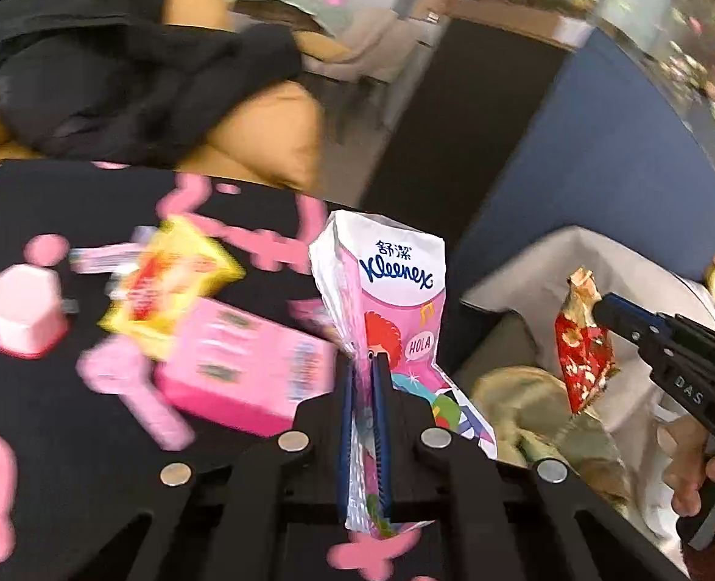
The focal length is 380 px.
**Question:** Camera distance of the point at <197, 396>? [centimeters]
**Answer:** 21.3 centimeters.

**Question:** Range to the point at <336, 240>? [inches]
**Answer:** 4.9 inches.

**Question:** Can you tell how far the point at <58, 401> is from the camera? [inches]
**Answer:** 7.3 inches.

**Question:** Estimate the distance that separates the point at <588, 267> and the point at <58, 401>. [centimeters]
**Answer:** 62.2 centimeters.

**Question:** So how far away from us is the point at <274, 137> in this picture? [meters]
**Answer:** 0.495 meters.

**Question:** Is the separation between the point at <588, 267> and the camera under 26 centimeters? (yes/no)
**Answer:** No.

